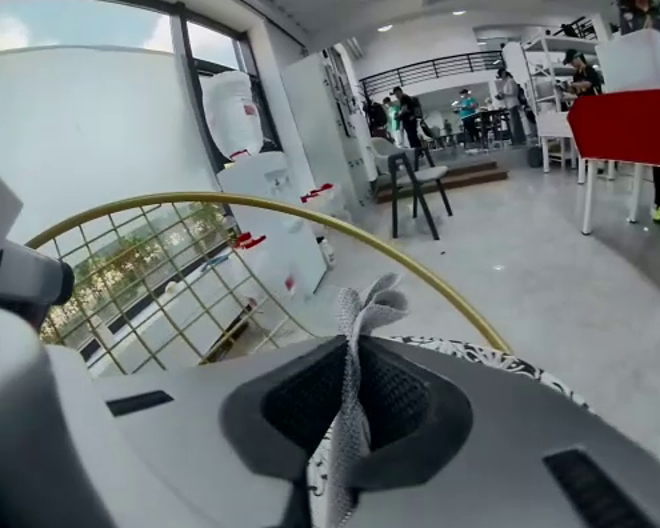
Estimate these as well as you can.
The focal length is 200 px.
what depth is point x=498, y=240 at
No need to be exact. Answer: Approx. 98 cm.
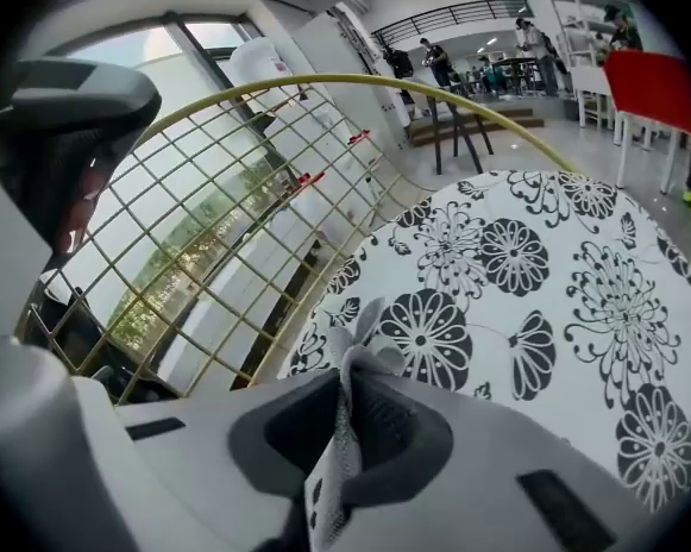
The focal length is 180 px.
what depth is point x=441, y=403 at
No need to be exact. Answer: Approx. 6 cm.
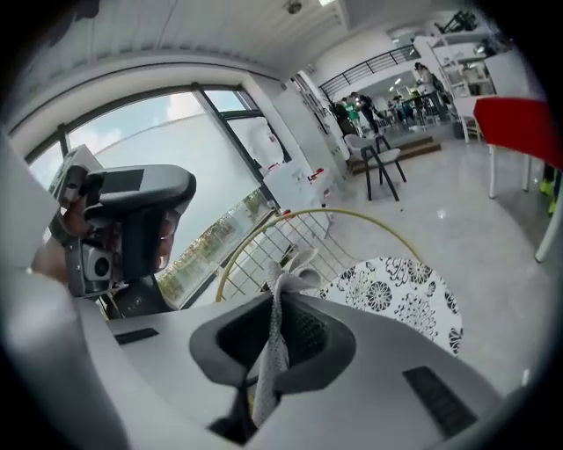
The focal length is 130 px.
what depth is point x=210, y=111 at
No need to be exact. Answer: Approx. 128 cm.
